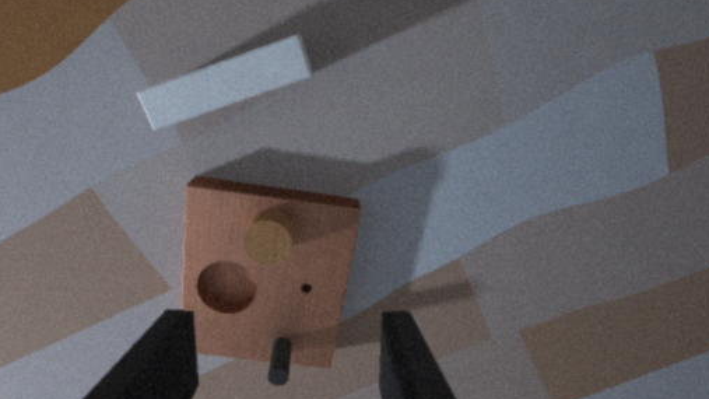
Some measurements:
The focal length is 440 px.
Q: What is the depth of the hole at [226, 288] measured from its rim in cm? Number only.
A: 1.1
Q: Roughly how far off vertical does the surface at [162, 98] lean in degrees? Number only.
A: 90
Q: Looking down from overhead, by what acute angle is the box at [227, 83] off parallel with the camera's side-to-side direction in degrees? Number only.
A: 17
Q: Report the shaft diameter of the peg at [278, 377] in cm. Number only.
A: 1.0
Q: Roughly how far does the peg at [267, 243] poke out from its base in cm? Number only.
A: 1.4
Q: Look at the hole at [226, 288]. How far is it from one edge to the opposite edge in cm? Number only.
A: 2.9
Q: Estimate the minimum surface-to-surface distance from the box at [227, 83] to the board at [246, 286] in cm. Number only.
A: 2.7
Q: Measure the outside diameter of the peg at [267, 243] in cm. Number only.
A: 2.1
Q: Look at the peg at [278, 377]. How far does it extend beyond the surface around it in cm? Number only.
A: 2.4
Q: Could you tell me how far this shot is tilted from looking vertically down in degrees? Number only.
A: 18
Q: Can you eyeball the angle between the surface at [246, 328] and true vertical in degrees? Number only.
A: 90
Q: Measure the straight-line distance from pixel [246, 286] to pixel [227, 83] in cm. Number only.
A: 10.5
